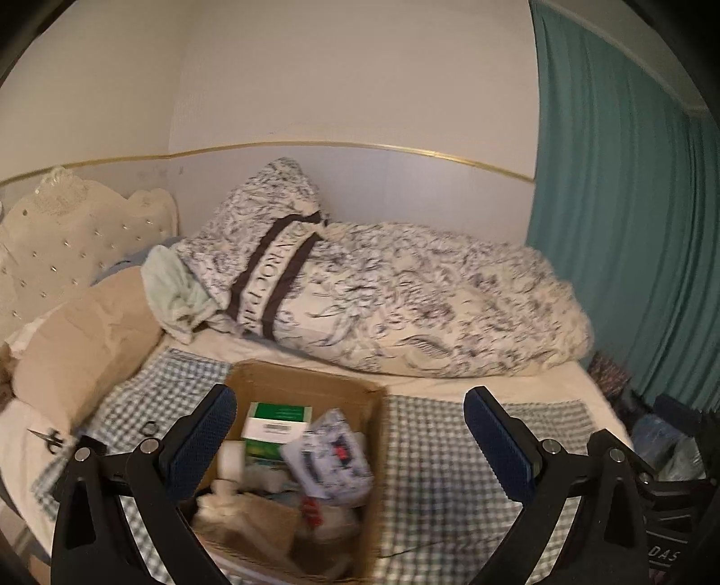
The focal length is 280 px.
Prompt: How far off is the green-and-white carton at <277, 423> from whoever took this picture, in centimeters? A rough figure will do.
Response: The camera is 38 centimeters from the green-and-white carton at <277, 423>.

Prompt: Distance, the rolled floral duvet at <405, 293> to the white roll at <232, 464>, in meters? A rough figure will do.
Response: The distance is about 0.51 meters.

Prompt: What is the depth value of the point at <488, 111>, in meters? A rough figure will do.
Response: Close to 0.93 meters.

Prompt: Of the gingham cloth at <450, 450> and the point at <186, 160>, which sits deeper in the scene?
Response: The point at <186, 160>, I'd say.

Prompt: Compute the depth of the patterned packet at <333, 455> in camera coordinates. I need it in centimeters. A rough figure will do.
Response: Depth: 30 centimeters.

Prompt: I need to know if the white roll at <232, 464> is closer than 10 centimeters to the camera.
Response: no

